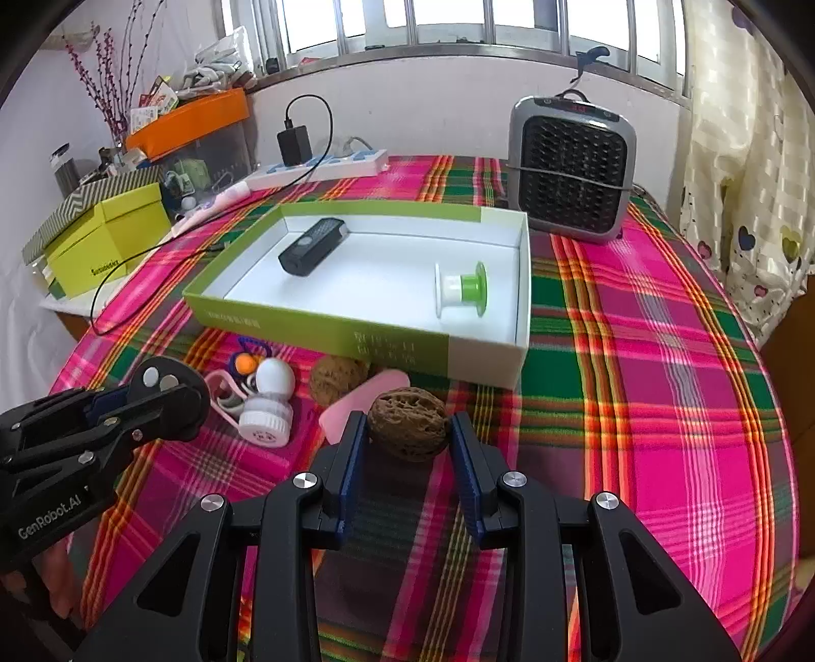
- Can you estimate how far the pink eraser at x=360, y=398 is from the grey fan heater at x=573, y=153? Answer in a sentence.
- The straight-line distance between the grey fan heater at x=573, y=153 and the pink eraser at x=360, y=398 is 9.7 inches.
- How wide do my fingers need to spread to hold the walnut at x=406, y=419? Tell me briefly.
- The walnut at x=406, y=419 measures 1.1 inches across.
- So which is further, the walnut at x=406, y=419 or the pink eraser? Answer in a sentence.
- Ranking the walnut at x=406, y=419 and the pink eraser by depth, the farther comes out as the pink eraser.
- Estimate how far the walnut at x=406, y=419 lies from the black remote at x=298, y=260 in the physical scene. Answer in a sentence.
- The distance separating the black remote at x=298, y=260 and the walnut at x=406, y=419 is roughly 6.8 inches.
